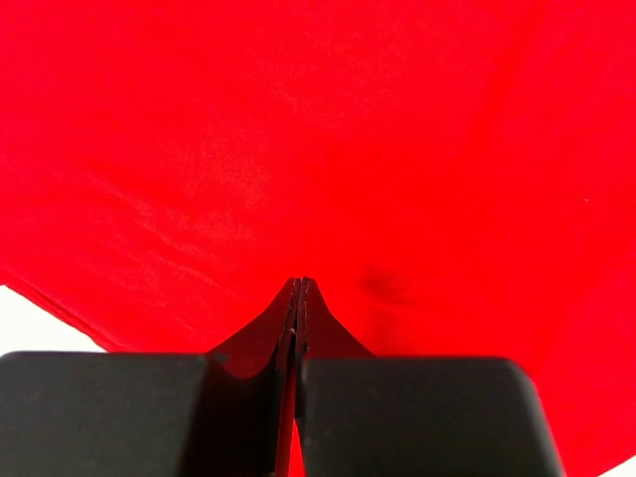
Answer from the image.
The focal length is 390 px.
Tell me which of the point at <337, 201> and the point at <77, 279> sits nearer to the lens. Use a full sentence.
In the comparison between the point at <337, 201> and the point at <77, 279>, the closer to the camera is the point at <337, 201>.
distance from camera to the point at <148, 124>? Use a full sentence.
The point at <148, 124> appears at a camera distance of 235 millimetres.
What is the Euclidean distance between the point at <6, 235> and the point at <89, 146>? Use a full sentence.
The distance from the point at <6, 235> to the point at <89, 146> is 108 millimetres.
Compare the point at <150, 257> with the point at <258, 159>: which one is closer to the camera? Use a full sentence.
Of the point at <150, 257> and the point at <258, 159>, the lower depth value goes to the point at <258, 159>.
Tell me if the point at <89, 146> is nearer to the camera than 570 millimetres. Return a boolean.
True
